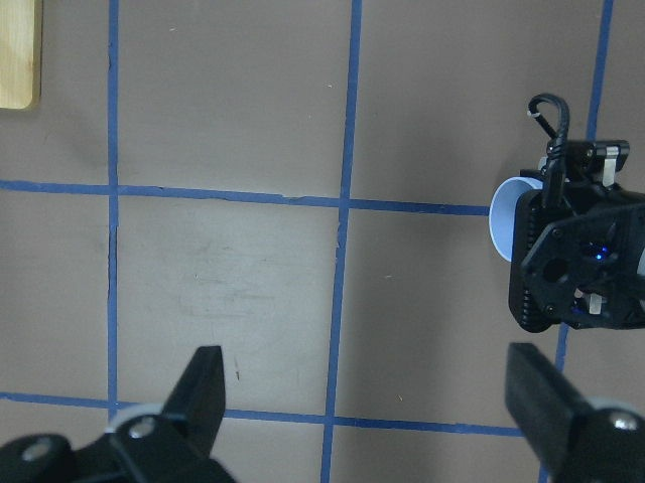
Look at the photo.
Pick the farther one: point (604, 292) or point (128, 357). point (128, 357)
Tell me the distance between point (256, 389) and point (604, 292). 0.359 meters
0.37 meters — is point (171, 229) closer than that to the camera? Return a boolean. false
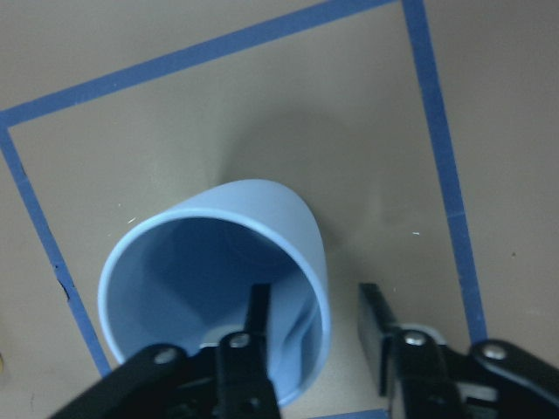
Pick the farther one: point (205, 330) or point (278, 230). point (205, 330)
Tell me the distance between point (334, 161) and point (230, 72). 0.072 meters
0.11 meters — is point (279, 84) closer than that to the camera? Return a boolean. false
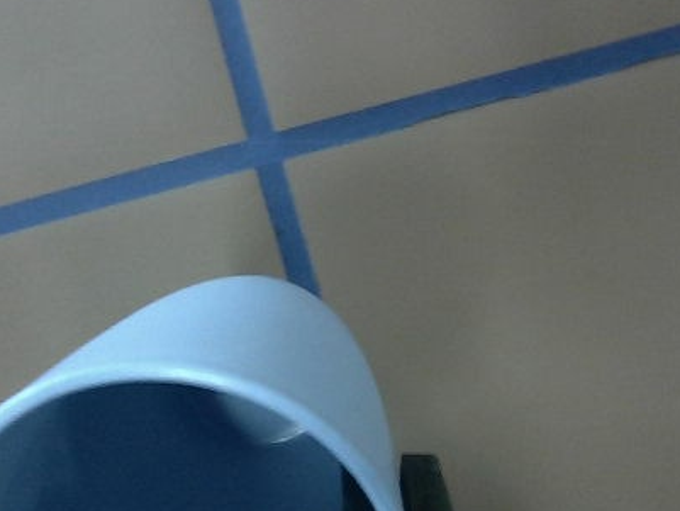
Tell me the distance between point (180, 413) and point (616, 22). 0.191 meters
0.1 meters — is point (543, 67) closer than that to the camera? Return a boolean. false
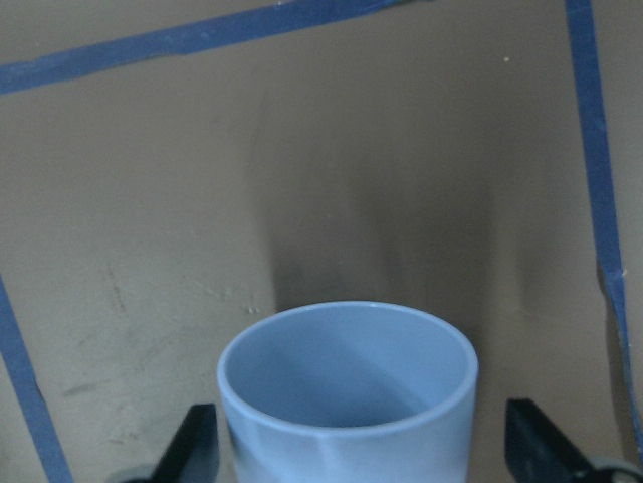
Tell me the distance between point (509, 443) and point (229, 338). 0.106 meters
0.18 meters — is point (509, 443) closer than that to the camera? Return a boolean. true
